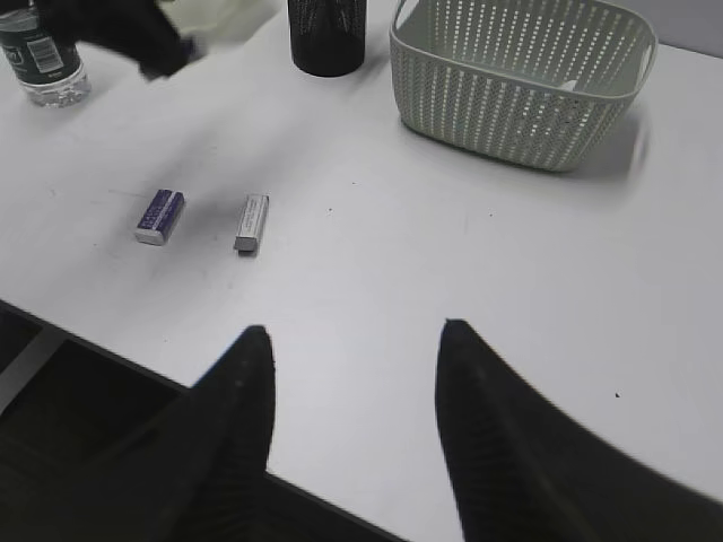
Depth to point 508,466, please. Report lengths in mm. 75 mm
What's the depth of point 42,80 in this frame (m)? 0.489 m
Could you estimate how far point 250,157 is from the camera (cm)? 48.0 cm
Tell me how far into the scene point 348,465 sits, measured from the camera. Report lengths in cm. 32.1 cm
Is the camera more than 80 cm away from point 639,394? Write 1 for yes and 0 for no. 0
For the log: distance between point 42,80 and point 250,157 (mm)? 195 mm
